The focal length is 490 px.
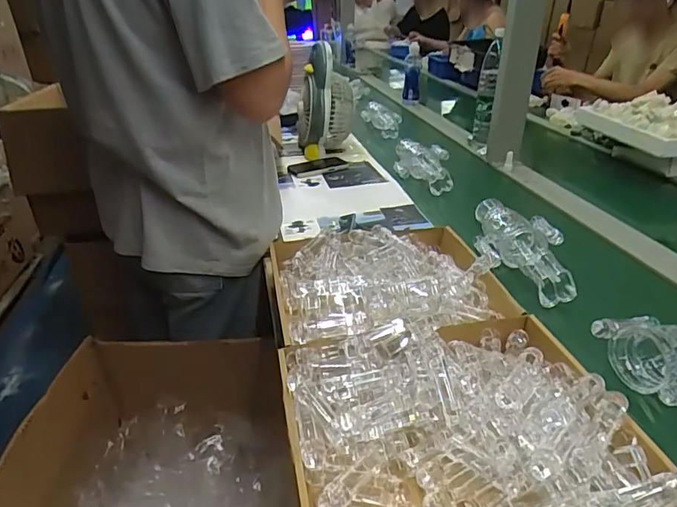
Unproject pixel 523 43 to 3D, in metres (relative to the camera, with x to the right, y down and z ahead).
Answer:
(0.451, -0.513, 1.196)

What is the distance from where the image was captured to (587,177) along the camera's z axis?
1.500m

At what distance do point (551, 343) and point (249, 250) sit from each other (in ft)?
1.609

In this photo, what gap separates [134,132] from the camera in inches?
26.75

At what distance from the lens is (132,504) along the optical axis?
808 millimetres

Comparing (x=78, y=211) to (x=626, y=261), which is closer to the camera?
(x=626, y=261)

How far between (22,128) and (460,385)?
108.7 cm

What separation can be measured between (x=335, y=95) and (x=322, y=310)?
0.870 m

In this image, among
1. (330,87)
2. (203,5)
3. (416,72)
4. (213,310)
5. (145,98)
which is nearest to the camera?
(203,5)

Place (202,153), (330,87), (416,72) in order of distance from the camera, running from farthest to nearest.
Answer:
(416,72), (330,87), (202,153)

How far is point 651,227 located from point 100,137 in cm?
135.9

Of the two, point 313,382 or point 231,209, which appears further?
point 231,209

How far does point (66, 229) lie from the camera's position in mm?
1157

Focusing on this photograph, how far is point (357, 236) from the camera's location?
2.624ft

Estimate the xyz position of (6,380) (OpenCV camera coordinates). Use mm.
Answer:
(-1128, 432, 1652)

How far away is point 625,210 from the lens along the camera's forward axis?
4.578 feet

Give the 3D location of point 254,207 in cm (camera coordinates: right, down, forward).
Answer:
(-14.5, -7.9, 83.9)

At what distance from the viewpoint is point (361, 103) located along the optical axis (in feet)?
7.055

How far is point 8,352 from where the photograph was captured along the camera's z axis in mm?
1729

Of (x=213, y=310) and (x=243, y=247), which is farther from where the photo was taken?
(x=213, y=310)

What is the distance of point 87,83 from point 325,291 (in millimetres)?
430

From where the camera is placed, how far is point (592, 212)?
1.030 meters

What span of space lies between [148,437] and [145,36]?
0.680 metres
